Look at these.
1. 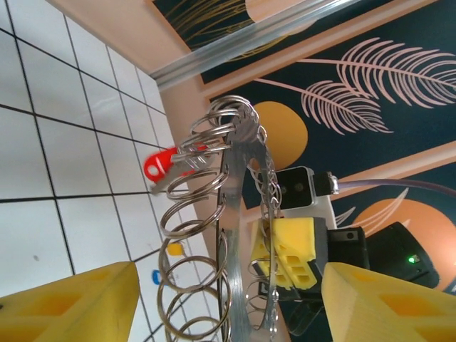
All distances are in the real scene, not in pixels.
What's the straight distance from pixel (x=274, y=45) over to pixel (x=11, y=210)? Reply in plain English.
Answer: I'd say 0.666 meters.
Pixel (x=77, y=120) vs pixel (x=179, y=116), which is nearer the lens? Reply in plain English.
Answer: Pixel (x=77, y=120), by the look of it.
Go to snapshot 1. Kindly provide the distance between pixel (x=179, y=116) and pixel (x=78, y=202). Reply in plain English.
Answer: Looks like 0.472 meters.
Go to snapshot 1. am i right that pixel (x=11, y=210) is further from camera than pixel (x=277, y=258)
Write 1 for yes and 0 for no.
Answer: 1
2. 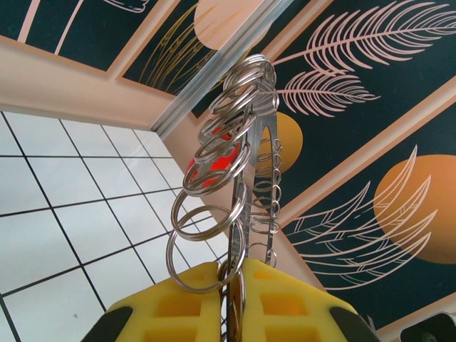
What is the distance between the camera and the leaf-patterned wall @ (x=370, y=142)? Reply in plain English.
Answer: Maybe 0.638 meters.
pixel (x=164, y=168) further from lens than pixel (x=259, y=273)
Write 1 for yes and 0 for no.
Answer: 1
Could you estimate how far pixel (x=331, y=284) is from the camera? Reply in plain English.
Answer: It's about 0.684 meters away.
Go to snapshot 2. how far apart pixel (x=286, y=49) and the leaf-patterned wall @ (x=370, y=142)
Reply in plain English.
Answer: Roughly 0.312 meters in a straight line.
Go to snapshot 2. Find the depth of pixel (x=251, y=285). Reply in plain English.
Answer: Looks like 0.074 meters.
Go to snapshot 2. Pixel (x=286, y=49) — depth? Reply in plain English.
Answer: 0.713 meters, roughly.
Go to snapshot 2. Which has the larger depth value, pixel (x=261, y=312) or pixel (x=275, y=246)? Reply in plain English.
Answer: That would be pixel (x=275, y=246).
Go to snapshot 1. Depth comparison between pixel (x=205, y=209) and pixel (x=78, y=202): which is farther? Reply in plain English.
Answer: I think pixel (x=205, y=209).
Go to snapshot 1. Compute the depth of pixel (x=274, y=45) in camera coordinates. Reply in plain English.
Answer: About 0.717 meters from the camera.
